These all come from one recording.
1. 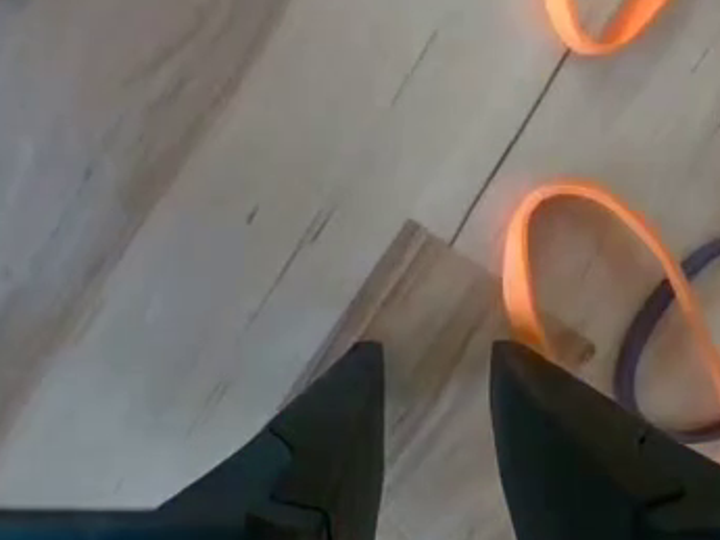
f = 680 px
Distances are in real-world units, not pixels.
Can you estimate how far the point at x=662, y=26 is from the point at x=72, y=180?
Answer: 8.9 centimeters.
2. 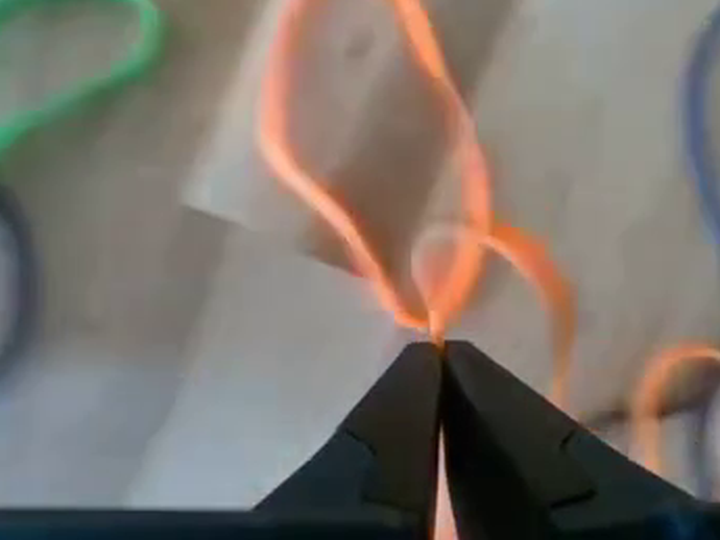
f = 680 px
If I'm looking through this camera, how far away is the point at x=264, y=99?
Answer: 13.0 centimeters.
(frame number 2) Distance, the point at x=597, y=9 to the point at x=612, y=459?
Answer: 10.7 centimeters.
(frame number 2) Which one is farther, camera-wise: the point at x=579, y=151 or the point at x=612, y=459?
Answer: The point at x=579, y=151.
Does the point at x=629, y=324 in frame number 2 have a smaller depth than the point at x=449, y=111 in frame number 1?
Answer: No.
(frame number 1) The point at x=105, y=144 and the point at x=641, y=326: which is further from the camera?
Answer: The point at x=641, y=326.
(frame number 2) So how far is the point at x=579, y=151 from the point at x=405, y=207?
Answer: 4.0 centimeters.
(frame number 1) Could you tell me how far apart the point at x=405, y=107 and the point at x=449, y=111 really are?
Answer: 0.7 centimeters.
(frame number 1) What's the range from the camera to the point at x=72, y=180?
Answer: 8.9 centimeters.
